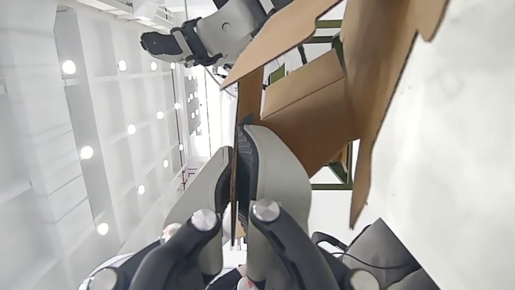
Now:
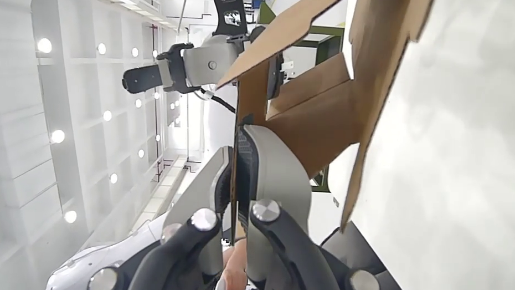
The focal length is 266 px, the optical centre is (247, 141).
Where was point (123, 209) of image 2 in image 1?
[152, 219]
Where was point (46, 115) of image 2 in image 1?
[75, 132]
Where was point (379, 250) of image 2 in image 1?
[411, 248]
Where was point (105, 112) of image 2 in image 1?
[129, 126]
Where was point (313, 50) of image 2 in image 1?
[327, 45]
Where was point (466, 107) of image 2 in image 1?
[488, 87]
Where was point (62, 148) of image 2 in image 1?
[92, 163]
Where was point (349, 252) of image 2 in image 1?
[379, 250]
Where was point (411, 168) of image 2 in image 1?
[435, 157]
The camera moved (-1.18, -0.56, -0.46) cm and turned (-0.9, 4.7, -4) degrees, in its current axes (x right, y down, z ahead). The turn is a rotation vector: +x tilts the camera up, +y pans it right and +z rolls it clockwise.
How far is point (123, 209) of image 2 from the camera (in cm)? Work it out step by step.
Same point in image 1: (152, 219)
Lens distortion: small
Without the rotation = (152, 219) rotated by (0.9, -4.7, 4) degrees = (122, 209)
Parallax in x = 122 - 123 = -1 px, too small to triangulate
Estimated depth ≈ 556.9 cm
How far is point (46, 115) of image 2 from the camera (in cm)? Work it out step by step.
Same point in image 1: (75, 132)
Lens distortion: small
Without the rotation = (75, 132) rotated by (0.9, -4.7, 4) degrees = (43, 114)
Parallax in x = 43 - 46 = -3 px, too small to triangulate
Estimated depth ≈ 395.4 cm
